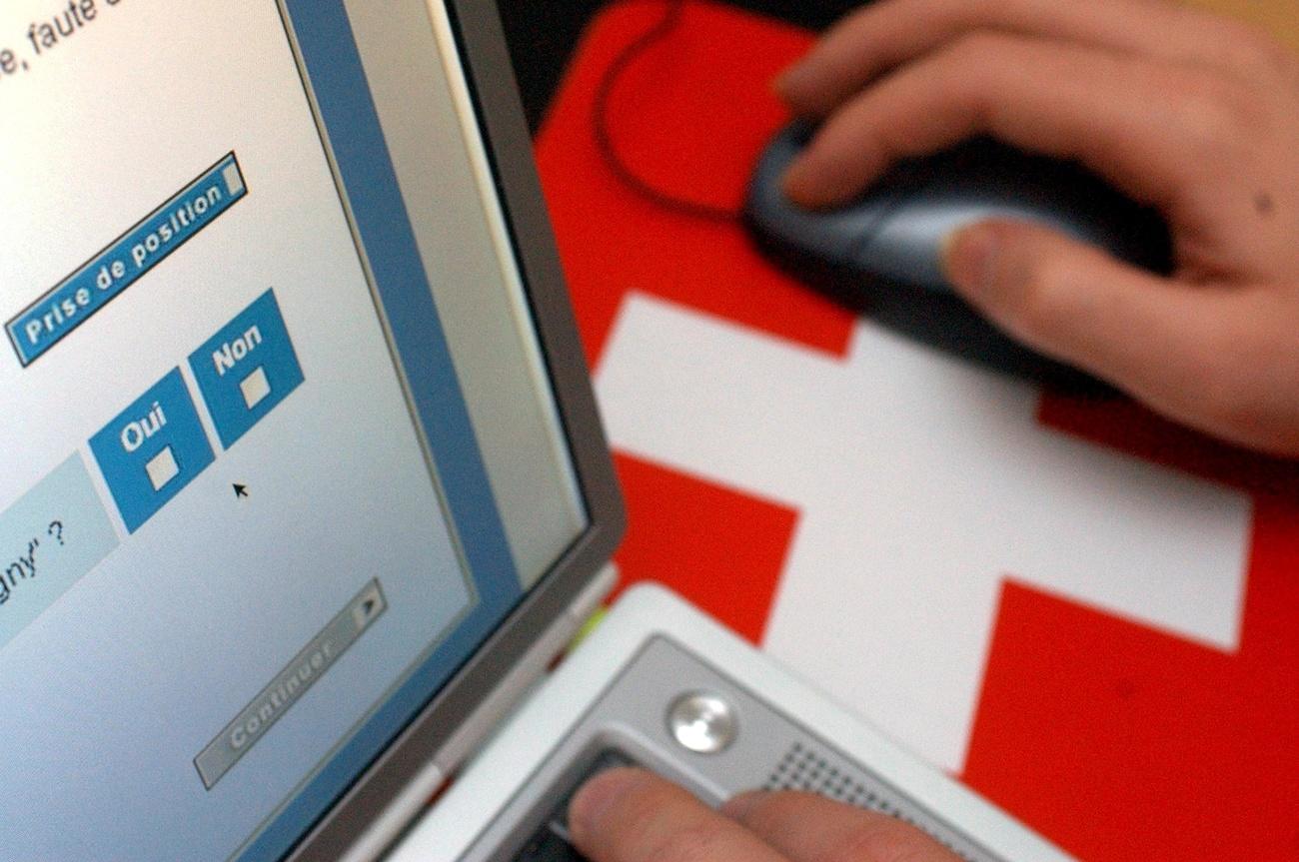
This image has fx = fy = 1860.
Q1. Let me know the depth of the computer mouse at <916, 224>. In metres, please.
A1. 0.459m

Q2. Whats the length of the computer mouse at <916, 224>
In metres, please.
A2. 0.105m

